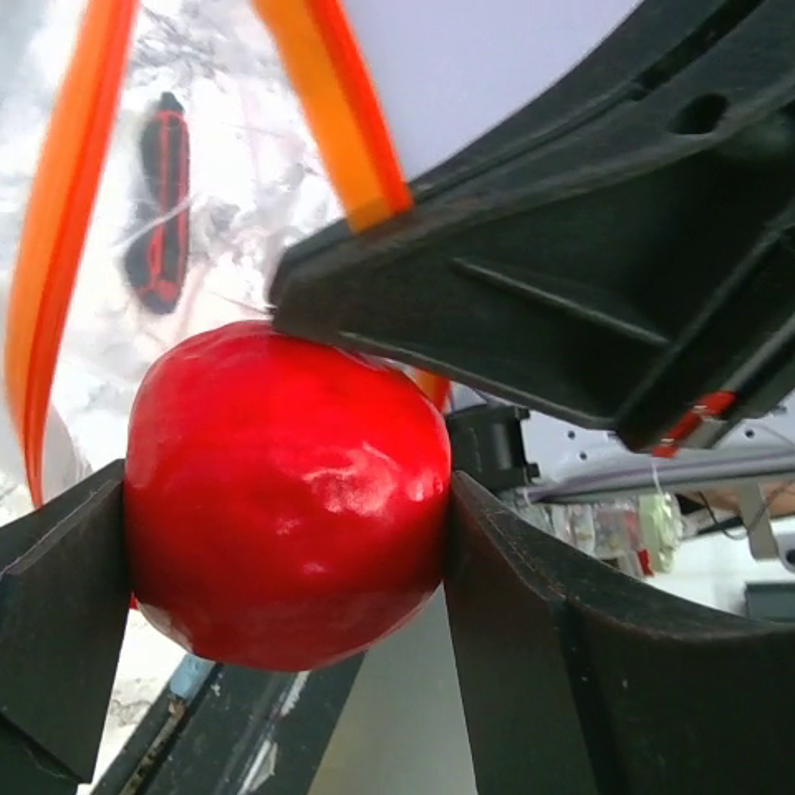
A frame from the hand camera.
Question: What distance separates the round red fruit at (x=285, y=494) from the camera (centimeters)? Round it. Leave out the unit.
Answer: 11

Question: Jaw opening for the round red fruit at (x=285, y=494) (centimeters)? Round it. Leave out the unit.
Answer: 6

